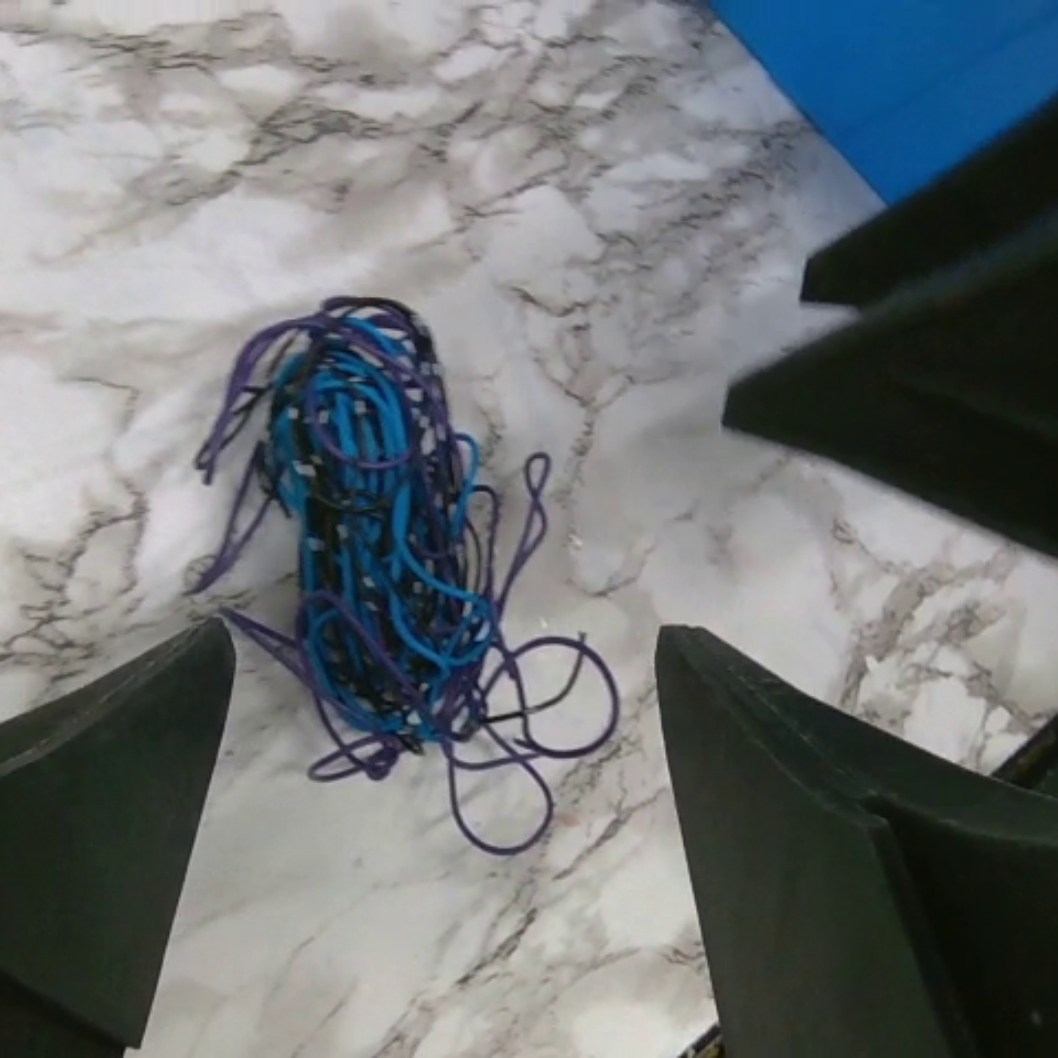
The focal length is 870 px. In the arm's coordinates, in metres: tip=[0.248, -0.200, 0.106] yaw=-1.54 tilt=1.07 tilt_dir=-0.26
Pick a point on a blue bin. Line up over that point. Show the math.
Blue bin: at (909, 82)
Going straight down, the gripper lands at: (317, 649)
Offset right in the image ≈ 0.197 m
Offset up in the image ≈ 0.196 m
Image right, in the arm's axes = (cos(yaw), sin(yaw)) = (cos(-1.54), sin(-1.54)) = (0.031, -1.000)
Image up, in the arm's axes = (-sin(yaw), cos(yaw)) = (1.000, 0.031)
Move = offset right × image right + offset up × image up = 0.197 × (0.031, -1.000) + 0.196 × (1.000, 0.031) = (0.202, -0.191) m
Goal = tip + move = (0.248, -0.200) + (0.202, -0.191) = (0.450, -0.391) m
Distance to move = √(0.202² + (-0.191)²) = 0.278 m
Already lined up (within 0.02 m)? 0.278 ≥ 0.02, so no
